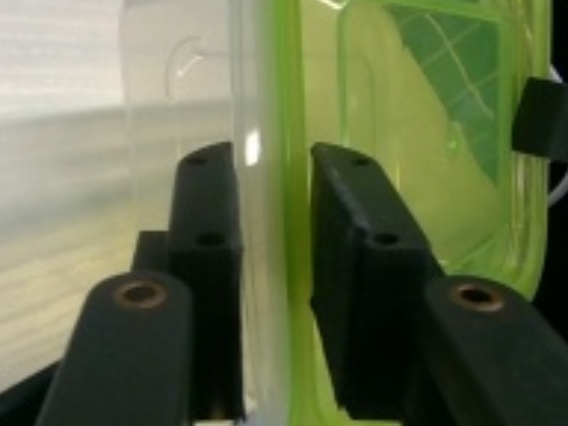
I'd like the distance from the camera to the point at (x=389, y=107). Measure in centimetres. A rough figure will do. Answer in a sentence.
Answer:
The depth is 20 centimeters.
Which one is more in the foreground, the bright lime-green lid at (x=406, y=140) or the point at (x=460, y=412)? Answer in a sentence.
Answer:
The nearer one is the point at (x=460, y=412).
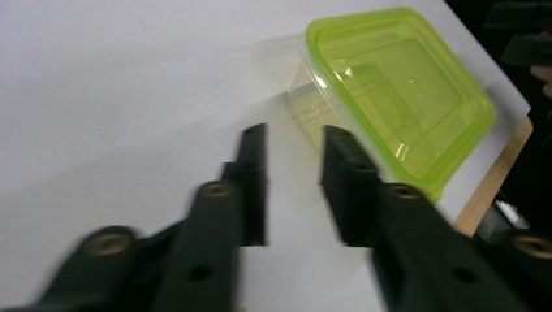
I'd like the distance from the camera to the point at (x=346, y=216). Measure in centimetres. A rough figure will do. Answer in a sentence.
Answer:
The depth is 8 centimeters.
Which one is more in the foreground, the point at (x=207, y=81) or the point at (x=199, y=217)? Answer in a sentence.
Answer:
The nearer one is the point at (x=199, y=217).
